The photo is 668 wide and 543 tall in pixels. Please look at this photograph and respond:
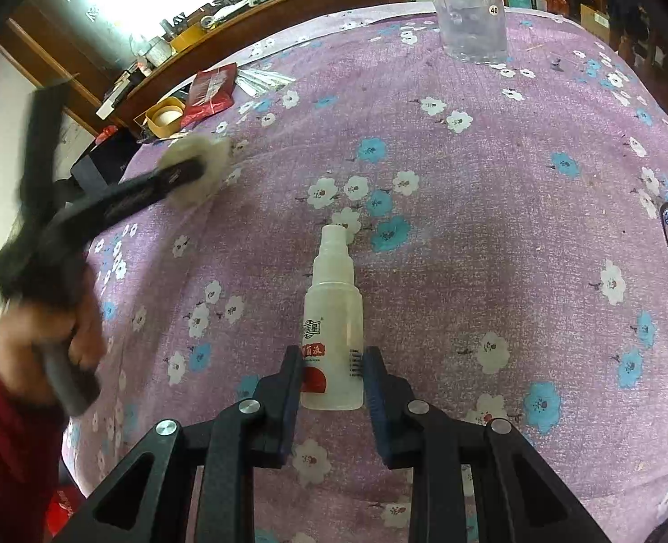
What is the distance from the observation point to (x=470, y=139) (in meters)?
0.173

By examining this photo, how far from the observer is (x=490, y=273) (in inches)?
5.28

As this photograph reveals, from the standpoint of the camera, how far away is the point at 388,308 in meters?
0.148

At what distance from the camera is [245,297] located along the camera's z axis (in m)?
0.183

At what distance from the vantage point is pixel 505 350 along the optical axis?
0.381ft

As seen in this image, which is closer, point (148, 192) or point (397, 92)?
point (148, 192)

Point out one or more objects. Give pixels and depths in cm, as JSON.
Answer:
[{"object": "small white spray bottle", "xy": [334, 313], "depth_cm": 11.8}]

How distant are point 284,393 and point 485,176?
0.173 m

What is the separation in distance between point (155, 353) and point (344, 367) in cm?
18.5

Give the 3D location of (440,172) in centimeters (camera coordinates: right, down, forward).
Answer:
(7.3, -6.8, 17.1)

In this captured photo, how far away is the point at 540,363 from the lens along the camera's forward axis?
0.348 ft

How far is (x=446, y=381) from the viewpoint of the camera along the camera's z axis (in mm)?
121

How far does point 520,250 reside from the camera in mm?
132

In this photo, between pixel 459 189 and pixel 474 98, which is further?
pixel 474 98

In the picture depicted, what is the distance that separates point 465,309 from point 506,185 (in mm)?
90

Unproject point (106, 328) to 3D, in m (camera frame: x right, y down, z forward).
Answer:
(-0.272, 0.065, 0.243)

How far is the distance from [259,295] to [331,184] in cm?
9.5

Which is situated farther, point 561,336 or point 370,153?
point 370,153
